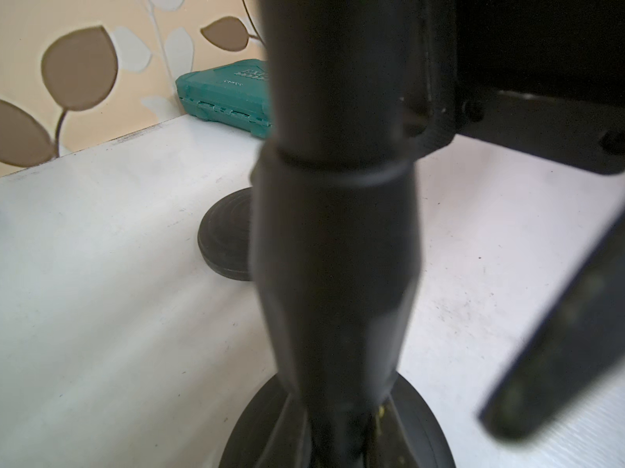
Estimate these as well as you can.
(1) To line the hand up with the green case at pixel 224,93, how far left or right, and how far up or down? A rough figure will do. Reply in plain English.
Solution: In the wrist camera view, aligning the jaws with the green case at pixel 224,93 takes a move of 171 mm left and 87 mm up.
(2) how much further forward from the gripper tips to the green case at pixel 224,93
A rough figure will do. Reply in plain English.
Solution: Along where the gripper points, the separation between its tips and the green case at pixel 224,93 is 374 mm.
